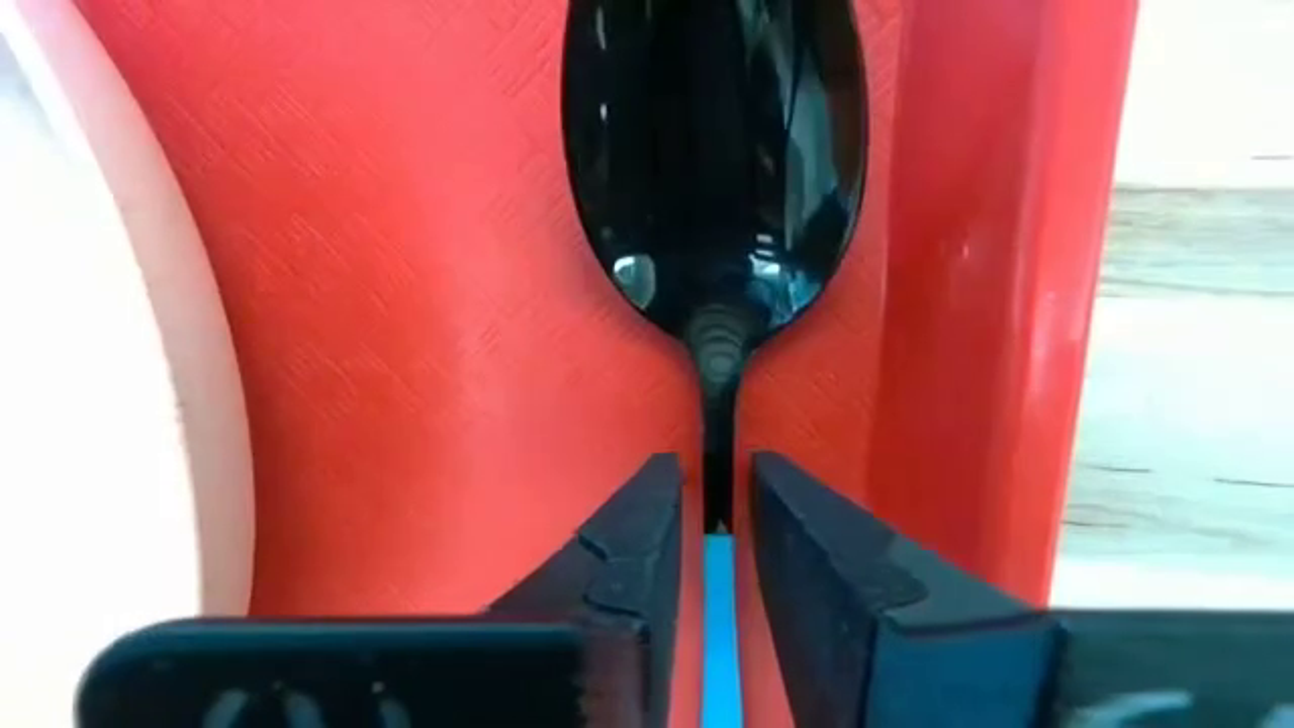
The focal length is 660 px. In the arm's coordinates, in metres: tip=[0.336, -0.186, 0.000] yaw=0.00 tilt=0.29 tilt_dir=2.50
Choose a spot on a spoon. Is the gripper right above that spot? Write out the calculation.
Spoon: at (712, 142)
Going straight down, the gripper lands at: (723, 477)
Gap right in the picture ≈ -0.002 m
Gap up in the picture ≈ 0.052 m
Picture right, in the arm's axes = (cos(yaw), sin(yaw)) = (cos(0.00), sin(0.00)) = (1.000, 0.000)
Picture up, in the arm's axes = (-sin(yaw), cos(yaw)) = (0.000, 1.000)
Move = gap right · picture right + gap up · picture up = -0.002 · (1.000, 0.000) + 0.052 · (0.000, 1.000) = (-0.002, 0.052) m
New position = tip + move = (0.336, -0.186) + (-0.002, 0.052) = (0.334, -0.134) m
Distance to move = √((-0.002)² + 0.052²) = 0.052 m
Lined up (within 0.02 m)? 0.052 ≥ 0.02, so no
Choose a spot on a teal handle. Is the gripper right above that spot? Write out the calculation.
Teal handle: at (718, 557)
Going straight down, the gripper lands at: (723, 477)
Gap right in the picture ≈ 0.000 m
Gap up in the picture ≈ -0.014 m
Picture right, in the arm's axes = (cos(yaw), sin(yaw)) = (cos(0.00), sin(0.00)) = (1.000, 0.000)
Picture up, in the arm's axes = (-sin(yaw), cos(yaw)) = (0.000, 1.000)
Move = gap right · picture right + gap up · picture up = 0.000 · (1.000, 0.000) + (-0.014) · (0.000, 1.000) = (0.000, -0.014) m
New position = tip + move = (0.336, -0.186) + (0.000, -0.014) = (0.336, -0.200) m
Distance to move = √(0.000² + (-0.014)²) = 0.014 m
Lined up (within 0.02 m)? 0.014 < 0.02, so yes
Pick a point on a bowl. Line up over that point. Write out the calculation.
Bowl: at (91, 365)
Going straight down, the gripper lands at: (723, 477)
Gap right in the picture ≈ -0.121 m
Gap up in the picture ≈ 0.014 m
Picture right, in the arm's axes = (cos(yaw), sin(yaw)) = (cos(0.00), sin(0.00)) = (1.000, 0.000)
Picture up, in the arm's axes = (-sin(yaw), cos(yaw)) = (0.000, 1.000)
Move = gap right · picture right + gap up · picture up = -0.121 · (1.000, 0.000) + 0.014 · (0.000, 1.000) = (-0.121, 0.014) m
New position = tip + move = (0.336, -0.186) + (-0.121, 0.014) = (0.215, -0.172) m
Distance to move = √((-0.121)² + 0.014²) = 0.122 m
Lined up to begin with (within 0.02 m)? 0.122 ≥ 0.02, so no
